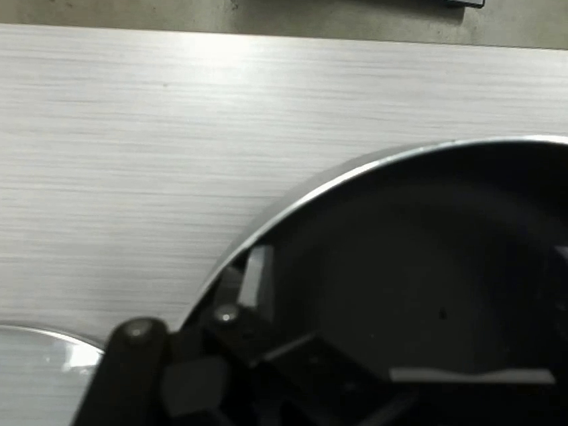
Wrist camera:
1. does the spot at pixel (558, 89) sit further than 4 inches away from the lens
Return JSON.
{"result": true}
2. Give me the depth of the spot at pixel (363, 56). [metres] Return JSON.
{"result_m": 0.250}
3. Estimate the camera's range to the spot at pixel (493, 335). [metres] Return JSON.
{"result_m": 0.212}
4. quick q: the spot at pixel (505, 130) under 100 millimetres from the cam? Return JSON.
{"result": false}
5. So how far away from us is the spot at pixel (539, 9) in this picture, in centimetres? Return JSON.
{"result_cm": 112.8}
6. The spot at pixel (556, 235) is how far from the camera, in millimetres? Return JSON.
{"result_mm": 201}
